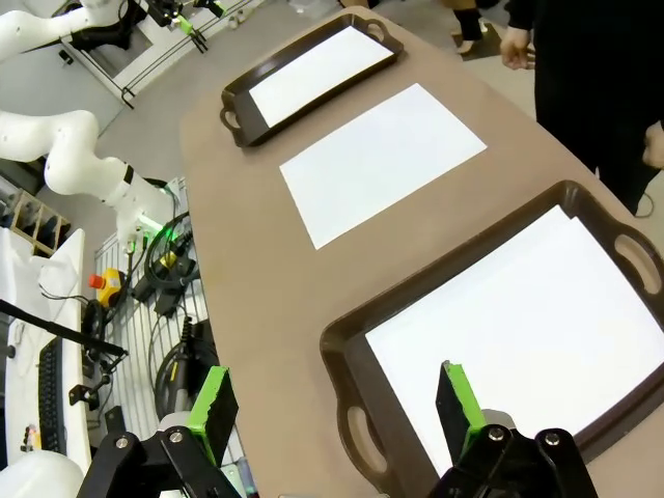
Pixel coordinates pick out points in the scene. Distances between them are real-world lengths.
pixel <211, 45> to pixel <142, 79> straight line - 1.15 m
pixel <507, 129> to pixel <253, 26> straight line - 4.16 m
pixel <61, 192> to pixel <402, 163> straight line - 0.74 m
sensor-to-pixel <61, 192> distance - 0.69 m
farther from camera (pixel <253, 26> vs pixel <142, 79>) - pixel <142, 79>
